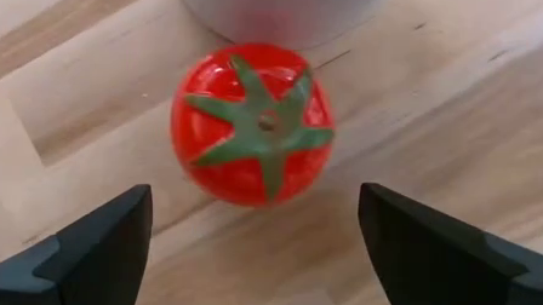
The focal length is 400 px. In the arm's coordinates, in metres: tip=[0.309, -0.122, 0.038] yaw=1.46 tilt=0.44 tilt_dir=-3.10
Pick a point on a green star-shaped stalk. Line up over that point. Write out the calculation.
Green star-shaped stalk: at (273, 133)
Spot straight below the gripper: (261, 195)
Gap right in the image ≈ 0.003 m
Gap up in the image ≈ 0.018 m
Image right, in the arm's axes = (cos(yaw), sin(yaw)) = (cos(1.46), sin(1.46)) = (0.111, 0.994)
Image up, in the arm's axes = (-sin(yaw), cos(yaw)) = (-0.994, 0.111)
Move = gap right · image right + gap up · image up = 0.003 · (0.111, 0.994) + 0.018 · (-0.994, 0.111) = (-0.018, 0.005) m
Goal = tip + move = (0.309, -0.122) + (-0.018, 0.005) = (0.291, -0.117) m
Length of the move = √((-0.018)² + 0.005²) = 0.019 m
Lined up already (within 0.02 m)? 0.019 < 0.02, so yes
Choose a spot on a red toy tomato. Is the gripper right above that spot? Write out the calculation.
Red toy tomato: at (252, 118)
Spot straight below the gripper: (261, 195)
Gap right in the image ≈ -0.003 m
Gap up in the image ≈ 0.023 m
Image right, in the arm's axes = (cos(yaw), sin(yaw)) = (cos(1.46), sin(1.46)) = (0.111, 0.994)
Image up, in the arm's axes = (-sin(yaw), cos(yaw)) = (-0.994, 0.111)
Move = gap right · image right + gap up · image up = -0.003 · (0.111, 0.994) + 0.023 · (-0.994, 0.111) = (-0.023, 0.000) m
Goal = tip + move = (0.309, -0.122) + (-0.023, 0.000) = (0.286, -0.122) m
Length of the move = √((-0.023)² + 0.000²) = 0.023 m
Lined up (within 0.02 m)? 0.023 ≥ 0.02, so no
